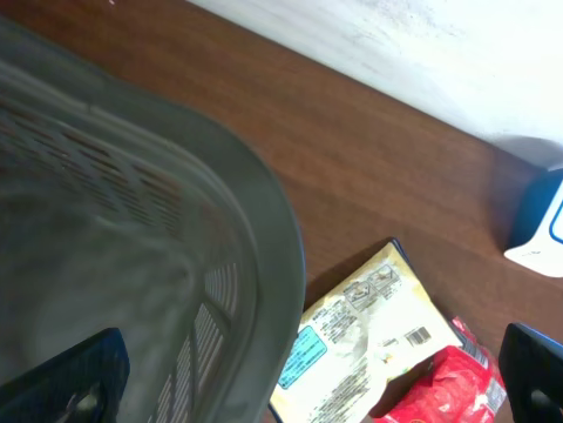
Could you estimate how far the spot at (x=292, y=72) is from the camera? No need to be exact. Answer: 47 cm.
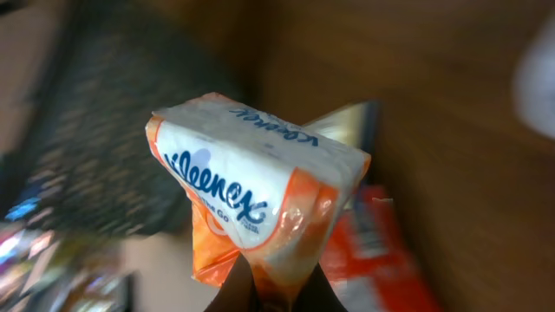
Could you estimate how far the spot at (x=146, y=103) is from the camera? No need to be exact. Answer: 39 cm.
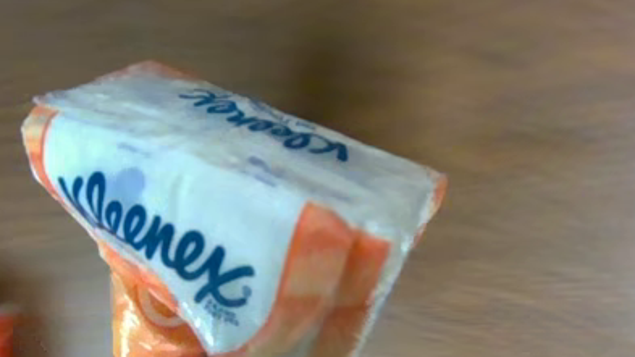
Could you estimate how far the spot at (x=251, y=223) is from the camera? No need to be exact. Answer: 6 cm.
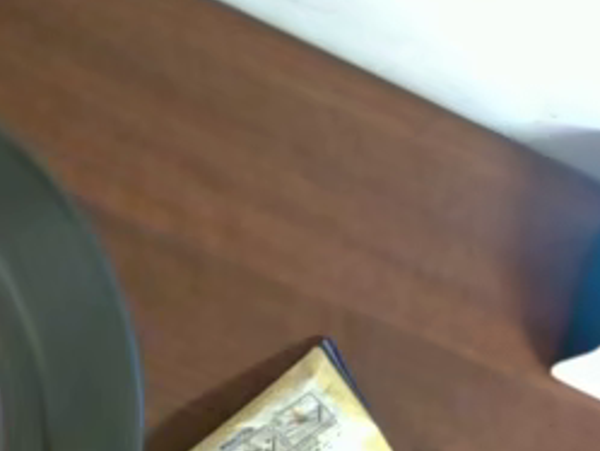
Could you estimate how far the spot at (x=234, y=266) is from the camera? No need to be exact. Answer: 46 cm.
